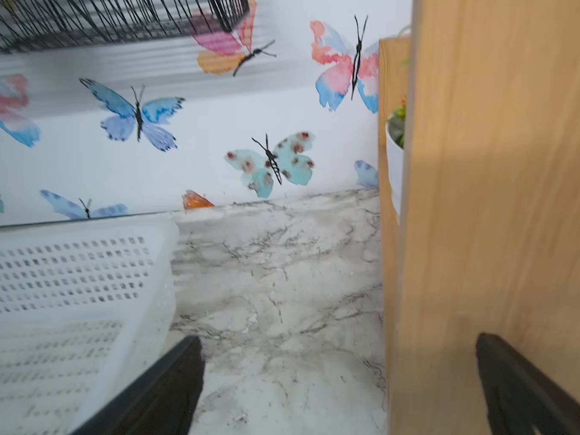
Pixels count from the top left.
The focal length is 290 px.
Test item: indicate whether the white perforated basket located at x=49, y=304 is located left or right of the gripper.
Answer:
left
Say the depth of the white perforated basket.
Answer:
34.4 centimeters
